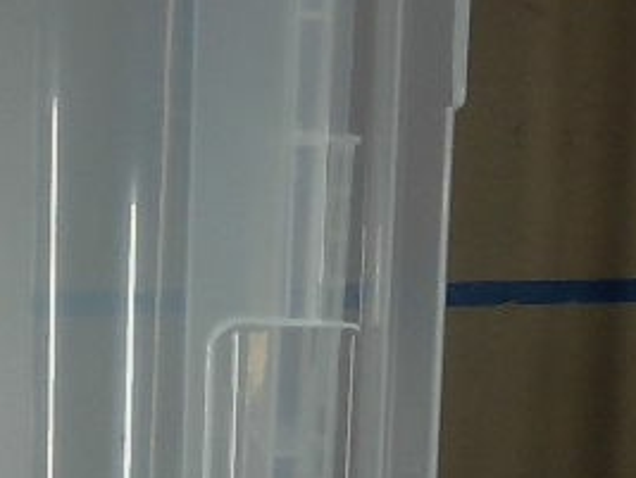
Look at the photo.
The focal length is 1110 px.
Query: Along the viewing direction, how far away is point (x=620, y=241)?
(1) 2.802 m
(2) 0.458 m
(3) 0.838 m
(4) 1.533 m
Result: (2) 0.458 m
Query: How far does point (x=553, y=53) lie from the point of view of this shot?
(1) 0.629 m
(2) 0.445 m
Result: (2) 0.445 m
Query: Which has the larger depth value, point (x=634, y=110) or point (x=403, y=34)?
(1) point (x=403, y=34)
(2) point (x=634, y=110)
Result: (2) point (x=634, y=110)
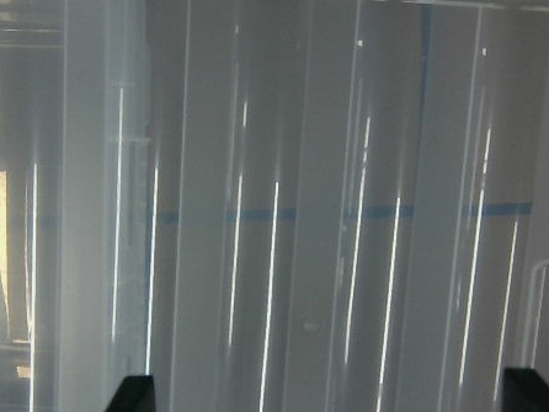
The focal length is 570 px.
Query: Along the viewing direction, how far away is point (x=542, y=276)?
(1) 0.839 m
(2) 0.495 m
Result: (2) 0.495 m
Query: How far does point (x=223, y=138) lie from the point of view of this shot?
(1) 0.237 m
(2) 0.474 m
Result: (2) 0.474 m
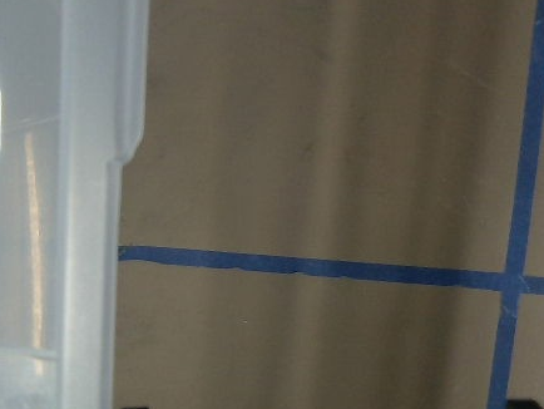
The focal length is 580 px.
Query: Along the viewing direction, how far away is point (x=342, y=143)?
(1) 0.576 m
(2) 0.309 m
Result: (2) 0.309 m
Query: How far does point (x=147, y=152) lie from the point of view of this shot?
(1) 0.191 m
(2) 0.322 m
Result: (2) 0.322 m
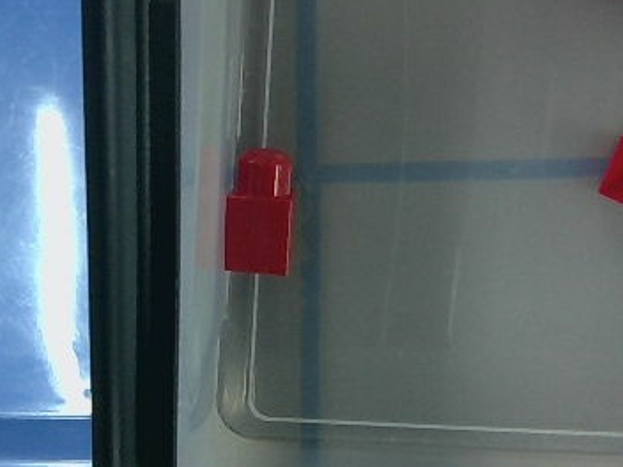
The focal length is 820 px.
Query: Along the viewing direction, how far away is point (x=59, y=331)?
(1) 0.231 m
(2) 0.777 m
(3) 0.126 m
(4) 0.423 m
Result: (4) 0.423 m
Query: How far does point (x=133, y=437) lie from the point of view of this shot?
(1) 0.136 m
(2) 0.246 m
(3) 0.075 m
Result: (2) 0.246 m
